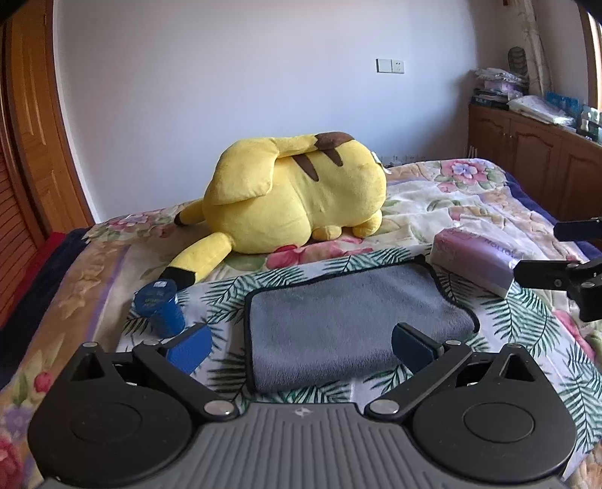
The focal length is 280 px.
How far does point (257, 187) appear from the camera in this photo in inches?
18.53

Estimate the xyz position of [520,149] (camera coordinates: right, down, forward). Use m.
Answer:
(1.150, -0.592, 1.065)

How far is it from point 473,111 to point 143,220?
73.12 inches

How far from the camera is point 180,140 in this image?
1305 millimetres

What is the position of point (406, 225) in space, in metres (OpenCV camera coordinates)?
(0.228, -0.078, 0.593)

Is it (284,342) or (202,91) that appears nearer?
(284,342)

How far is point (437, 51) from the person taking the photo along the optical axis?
3.810 feet

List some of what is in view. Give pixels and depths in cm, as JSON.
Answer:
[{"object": "palm-leaf cloth", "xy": [526, 319], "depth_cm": 31.4}, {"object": "large yellow plush toy", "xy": [297, 195], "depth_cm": 52.4}, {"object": "blue cylindrical container", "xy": [160, 306], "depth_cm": 32.8}, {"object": "purple tissue pack", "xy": [478, 259], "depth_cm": 37.3}]

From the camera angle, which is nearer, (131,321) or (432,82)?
(131,321)

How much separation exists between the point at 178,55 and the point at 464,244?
1.506m

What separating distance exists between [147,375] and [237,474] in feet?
0.178

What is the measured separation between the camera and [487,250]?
1.197 feet

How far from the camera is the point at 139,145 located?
126.5cm

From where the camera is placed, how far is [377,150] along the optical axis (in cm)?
149.5

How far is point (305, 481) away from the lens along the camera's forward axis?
0.039 metres

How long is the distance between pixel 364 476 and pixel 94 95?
1.808 meters

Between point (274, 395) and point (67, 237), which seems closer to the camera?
point (274, 395)

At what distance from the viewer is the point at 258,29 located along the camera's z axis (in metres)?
1.040
